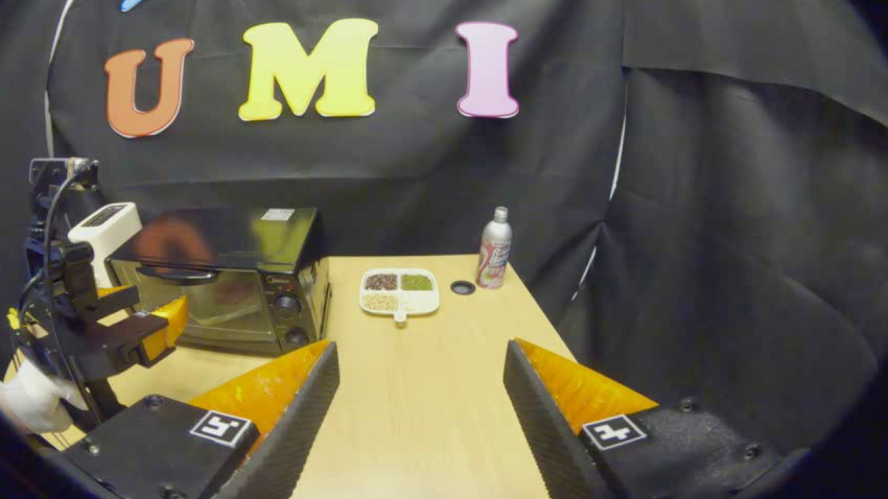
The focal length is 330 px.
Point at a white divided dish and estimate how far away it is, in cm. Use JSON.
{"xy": [416, 301], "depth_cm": 61.8}
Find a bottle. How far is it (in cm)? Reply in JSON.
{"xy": [495, 243], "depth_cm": 63.5}
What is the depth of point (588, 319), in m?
0.944
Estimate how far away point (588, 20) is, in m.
0.684
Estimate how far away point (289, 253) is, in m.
0.426
